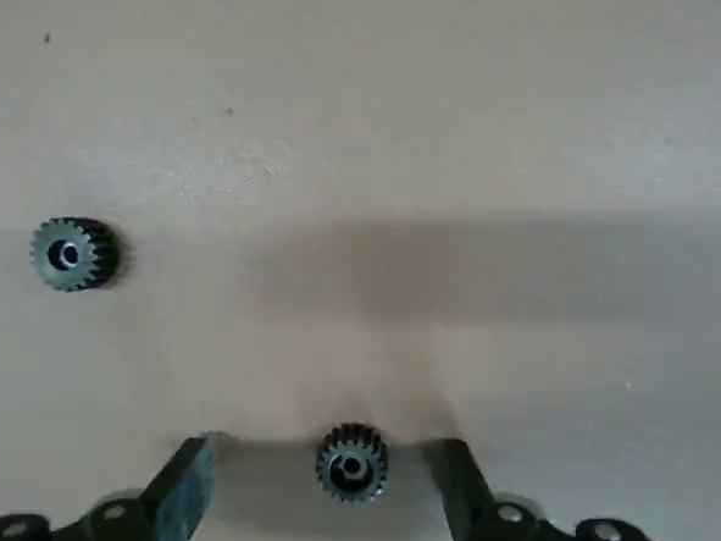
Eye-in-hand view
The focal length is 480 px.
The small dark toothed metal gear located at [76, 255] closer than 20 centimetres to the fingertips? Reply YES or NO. YES.
